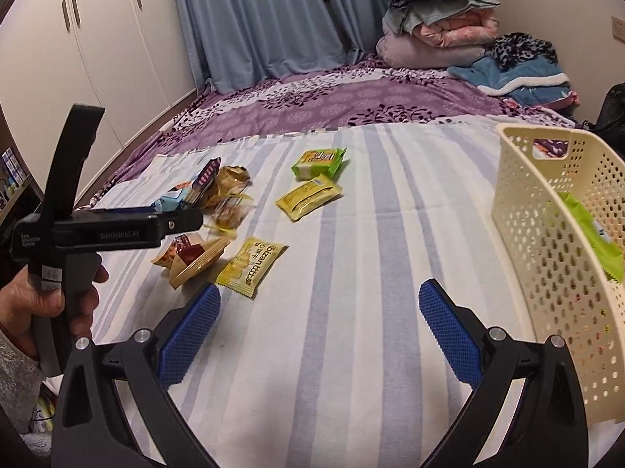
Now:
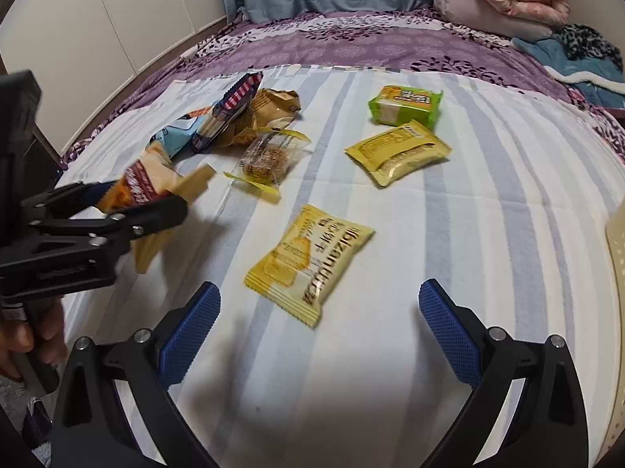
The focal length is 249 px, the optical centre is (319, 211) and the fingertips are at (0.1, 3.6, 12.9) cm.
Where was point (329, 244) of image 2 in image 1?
[259, 254]
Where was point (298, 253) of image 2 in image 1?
[243, 260]
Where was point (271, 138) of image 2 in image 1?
[229, 200]
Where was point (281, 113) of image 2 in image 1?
[237, 182]
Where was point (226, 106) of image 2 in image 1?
[200, 183]
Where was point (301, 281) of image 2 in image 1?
[244, 274]
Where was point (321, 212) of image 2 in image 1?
[258, 240]
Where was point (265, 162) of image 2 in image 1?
[226, 215]
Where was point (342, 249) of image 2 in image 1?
[266, 255]
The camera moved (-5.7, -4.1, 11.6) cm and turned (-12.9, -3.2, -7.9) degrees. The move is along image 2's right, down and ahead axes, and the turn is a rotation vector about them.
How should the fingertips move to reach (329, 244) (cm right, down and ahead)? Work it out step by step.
In image 1: (259, 254)
Lens distortion: too large to triangulate
Depth by eye: about 14.6 cm
Right of the camera = (x - centre x) * depth / focal length = (329 - 319) * 14.6 / 249 = 0.6 cm
Down from the camera = (y - centre y) * depth / focal length = (244 - 211) * 14.6 / 249 = 1.9 cm
Offset = (right, down, depth) - fingertips = (0.6, 1.9, 14.6) - (0.1, 3.6, 12.9) = (0.5, -1.7, 1.7) cm
Between the fingers? no
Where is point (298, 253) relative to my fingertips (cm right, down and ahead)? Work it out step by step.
In image 1: (243, 260)
Lens distortion: small
Without the rotation = (243, 260) rotated by (12.9, 3.2, 7.9) degrees = (257, 194)
Parallax in y = 194 - 253 = -59 px
Pixels from centre = 194 - 211 = -17 px
Depth = (focal length * move down - pixels from centre * move ahead) / parallax = (249 * (-4.1) - (-17) * 11.6) / (-59) = (-1020.9 - (-197.2)) / (-59) = -823.7 / (-59) = 14.0 cm
Right of the camera = (x - centre x) * depth / focal length = (298 - 319) * 14.0 / 249 = -1.2 cm
Down from the camera = (y - centre y) * depth / focal length = (253 - 211) * 14.0 / 249 = 2.4 cm
Offset = (right, down, depth) - fingertips = (-1.2, 2.4, 14.0) - (0.1, 3.6, 12.9) = (-1.3, -1.2, 1.1) cm
Between the fingers? maybe
